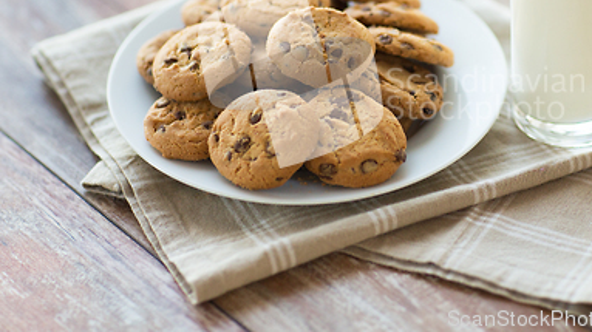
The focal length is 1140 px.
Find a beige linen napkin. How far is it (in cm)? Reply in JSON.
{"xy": [441, 209], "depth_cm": 55.0}
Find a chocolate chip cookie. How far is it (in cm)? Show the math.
Position in the image: (263, 138)
Edges: (215, 166), (313, 108)
Span in the image = sqrt((313 - 215)^2 + (166 - 108)^2) = 114 px
Physical span ≈ 5.3 cm
Distance from the camera = focal length * physical span / span in the image = 1140 * 5.3 / 114 = 53.0 cm
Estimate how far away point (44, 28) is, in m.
0.704
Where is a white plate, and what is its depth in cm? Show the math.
Position in the image: (425, 147)
Edges: (110, 113), (506, 85)
Span in the image = sqrt((506 - 110)^2 + (113 - 85)^2) = 397 px
Physical span ≈ 20.5 cm
Distance from the camera = focal length * physical span / span in the image = 1140 * 20.5 / 397 = 58.9 cm
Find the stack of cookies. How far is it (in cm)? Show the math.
Position in the image: (296, 81)
Edges: (147, 81), (450, 62)
Span in the image = sqrt((450 - 147)^2 + (81 - 62)^2) = 304 px
Physical span ≈ 14.8 cm
Distance from the camera = focal length * physical span / span in the image = 1140 * 14.8 / 304 = 55.5 cm
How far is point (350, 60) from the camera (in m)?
0.547
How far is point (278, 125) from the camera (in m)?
0.531
